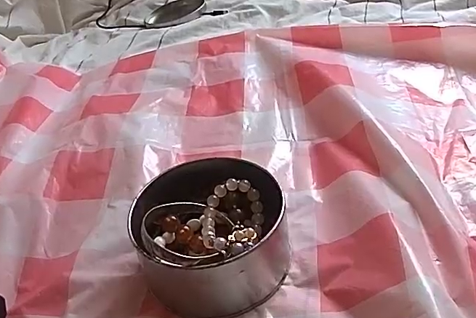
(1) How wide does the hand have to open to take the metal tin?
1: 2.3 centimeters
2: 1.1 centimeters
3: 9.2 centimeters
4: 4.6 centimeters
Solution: 3: 9.2 centimeters
